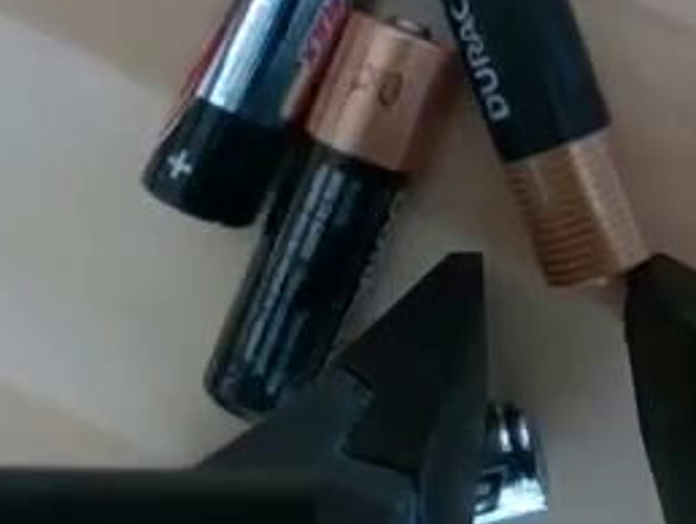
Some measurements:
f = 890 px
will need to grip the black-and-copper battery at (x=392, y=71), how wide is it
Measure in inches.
0.5 in.
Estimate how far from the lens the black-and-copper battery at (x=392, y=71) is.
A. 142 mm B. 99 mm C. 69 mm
B.
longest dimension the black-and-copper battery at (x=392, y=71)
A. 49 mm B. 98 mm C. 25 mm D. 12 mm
A.
